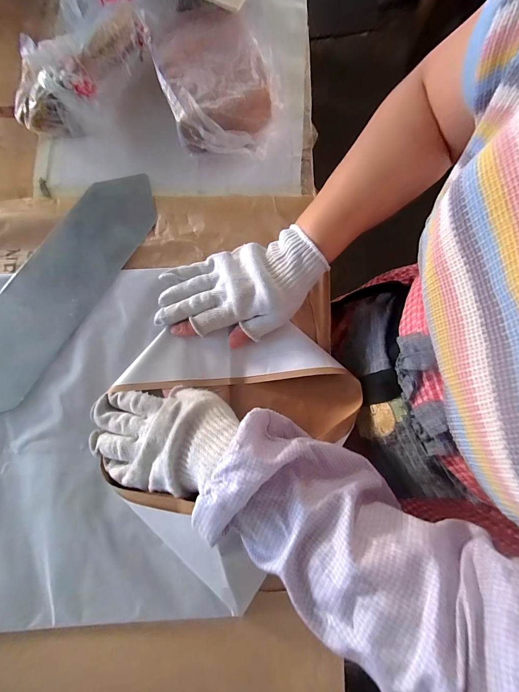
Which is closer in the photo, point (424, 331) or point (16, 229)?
point (424, 331)

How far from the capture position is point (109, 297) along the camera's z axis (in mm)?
345

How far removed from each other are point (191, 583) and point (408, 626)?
7.94 inches

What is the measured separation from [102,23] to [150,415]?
45.7 cm

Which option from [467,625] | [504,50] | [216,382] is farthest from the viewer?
[216,382]

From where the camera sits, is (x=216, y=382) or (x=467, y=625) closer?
(x=467, y=625)

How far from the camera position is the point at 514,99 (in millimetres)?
202

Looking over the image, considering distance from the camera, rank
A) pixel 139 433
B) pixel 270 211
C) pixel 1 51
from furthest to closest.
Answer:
pixel 1 51
pixel 270 211
pixel 139 433

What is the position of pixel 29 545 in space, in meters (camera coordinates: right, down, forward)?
(-0.229, 0.198, 0.291)

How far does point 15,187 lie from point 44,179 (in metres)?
0.043

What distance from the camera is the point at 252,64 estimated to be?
0.343 metres

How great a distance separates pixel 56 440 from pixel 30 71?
454mm

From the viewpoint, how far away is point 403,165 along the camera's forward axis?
29.7cm

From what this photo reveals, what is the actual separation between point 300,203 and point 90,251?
260 millimetres

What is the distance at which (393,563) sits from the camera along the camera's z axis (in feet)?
0.613

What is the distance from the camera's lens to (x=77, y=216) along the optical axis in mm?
367

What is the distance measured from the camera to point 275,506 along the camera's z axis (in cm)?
21.7

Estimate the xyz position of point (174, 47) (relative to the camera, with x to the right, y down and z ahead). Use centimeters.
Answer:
(-10.3, -35.3, 35.9)

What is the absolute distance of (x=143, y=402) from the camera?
1.000 feet

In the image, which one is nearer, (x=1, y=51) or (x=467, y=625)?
(x=467, y=625)

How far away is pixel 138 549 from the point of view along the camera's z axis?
11.70 inches

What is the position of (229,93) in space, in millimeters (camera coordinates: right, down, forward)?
(-36, -282, 343)

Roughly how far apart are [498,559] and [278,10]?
2.182 ft
